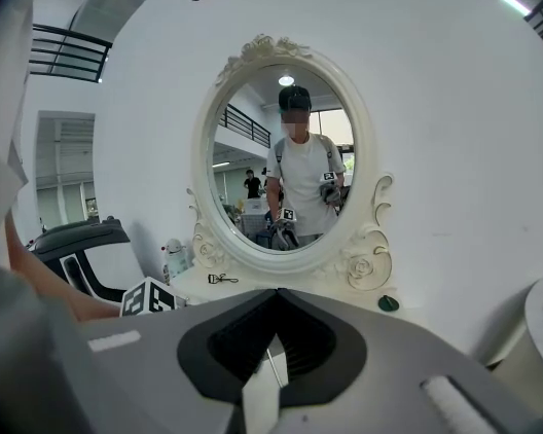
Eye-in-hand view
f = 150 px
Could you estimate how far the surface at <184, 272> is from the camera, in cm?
57.2
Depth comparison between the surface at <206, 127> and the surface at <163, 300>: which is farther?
surface at <206, 127>
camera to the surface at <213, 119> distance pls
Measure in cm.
45.5
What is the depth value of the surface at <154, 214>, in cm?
67.5
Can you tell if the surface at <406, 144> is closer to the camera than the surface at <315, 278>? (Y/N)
Y.
